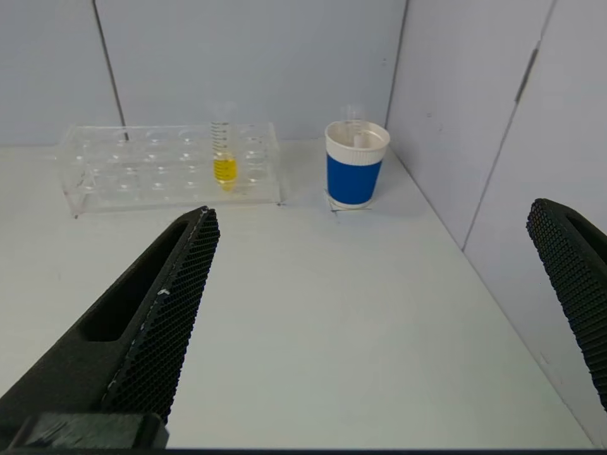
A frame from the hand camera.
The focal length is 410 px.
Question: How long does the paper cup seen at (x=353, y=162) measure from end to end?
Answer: 4.2 in

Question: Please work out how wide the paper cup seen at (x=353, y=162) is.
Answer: 2.5 in

